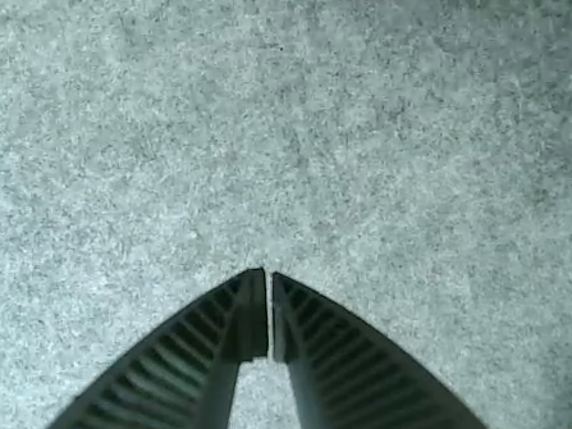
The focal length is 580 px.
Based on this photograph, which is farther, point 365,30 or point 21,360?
point 21,360

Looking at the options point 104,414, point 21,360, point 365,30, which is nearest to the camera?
point 104,414

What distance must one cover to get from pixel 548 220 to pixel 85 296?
206mm

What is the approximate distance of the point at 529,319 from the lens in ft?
0.790

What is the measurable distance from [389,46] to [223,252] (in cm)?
11.2

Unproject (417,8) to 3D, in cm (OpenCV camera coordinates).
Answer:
(5.0, -7.8, 21.6)

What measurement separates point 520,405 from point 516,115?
4.88 inches

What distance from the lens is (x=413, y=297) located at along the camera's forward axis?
247mm

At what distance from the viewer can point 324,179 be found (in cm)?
24.0

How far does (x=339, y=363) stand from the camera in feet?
0.328

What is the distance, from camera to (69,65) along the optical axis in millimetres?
245

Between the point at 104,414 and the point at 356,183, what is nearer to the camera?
the point at 104,414

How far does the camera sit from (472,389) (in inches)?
9.92

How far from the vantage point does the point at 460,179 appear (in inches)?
9.08

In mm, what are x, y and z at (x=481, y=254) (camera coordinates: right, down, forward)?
(80, 16, 237)

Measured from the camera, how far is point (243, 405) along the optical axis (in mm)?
275

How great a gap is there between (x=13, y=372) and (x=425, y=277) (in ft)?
0.674

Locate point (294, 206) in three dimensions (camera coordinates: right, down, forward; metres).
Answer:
(0.004, -0.003, 0.245)

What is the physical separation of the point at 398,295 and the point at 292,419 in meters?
0.079

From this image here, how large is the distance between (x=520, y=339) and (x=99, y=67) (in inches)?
8.29

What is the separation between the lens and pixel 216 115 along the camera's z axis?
24.0 centimetres

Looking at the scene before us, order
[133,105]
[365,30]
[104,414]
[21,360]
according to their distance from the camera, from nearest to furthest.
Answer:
[104,414]
[365,30]
[133,105]
[21,360]

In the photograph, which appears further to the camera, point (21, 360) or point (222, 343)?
point (21, 360)
